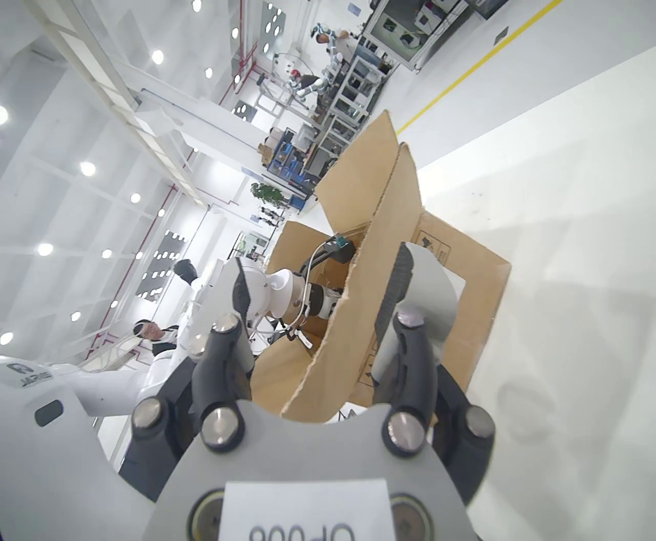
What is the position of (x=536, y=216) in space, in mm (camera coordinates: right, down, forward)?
(289, -58, 305)

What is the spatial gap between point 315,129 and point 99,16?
4296 millimetres

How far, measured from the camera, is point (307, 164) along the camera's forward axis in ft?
19.223

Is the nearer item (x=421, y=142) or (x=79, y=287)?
(x=421, y=142)

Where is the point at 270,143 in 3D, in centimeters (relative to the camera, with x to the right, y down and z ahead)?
(-117.9, -294.0, 613.6)

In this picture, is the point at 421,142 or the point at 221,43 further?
the point at 221,43

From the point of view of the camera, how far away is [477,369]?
0.975 ft

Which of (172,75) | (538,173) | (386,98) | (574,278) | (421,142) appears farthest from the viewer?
(172,75)

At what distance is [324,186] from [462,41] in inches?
118.15

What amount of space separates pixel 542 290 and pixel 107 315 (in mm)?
10225

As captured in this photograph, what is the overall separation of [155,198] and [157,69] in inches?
150.64

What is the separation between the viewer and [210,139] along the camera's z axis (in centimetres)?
607.1

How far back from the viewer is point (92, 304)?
22.461ft

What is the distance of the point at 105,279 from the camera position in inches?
275.43

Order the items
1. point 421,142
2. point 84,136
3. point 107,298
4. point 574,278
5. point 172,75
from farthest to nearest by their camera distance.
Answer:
point 107,298
point 172,75
point 84,136
point 421,142
point 574,278

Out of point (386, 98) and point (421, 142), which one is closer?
point (421, 142)

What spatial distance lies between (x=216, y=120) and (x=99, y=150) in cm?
269.3

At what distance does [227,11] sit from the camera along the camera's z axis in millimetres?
5915

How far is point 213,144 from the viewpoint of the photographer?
6.091 m

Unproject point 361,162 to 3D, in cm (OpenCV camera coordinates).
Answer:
(7.1, -15.9, 39.8)

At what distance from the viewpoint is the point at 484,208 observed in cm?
39.6

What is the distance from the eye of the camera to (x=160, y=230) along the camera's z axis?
792.4 centimetres

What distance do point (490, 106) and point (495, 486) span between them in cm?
197.2
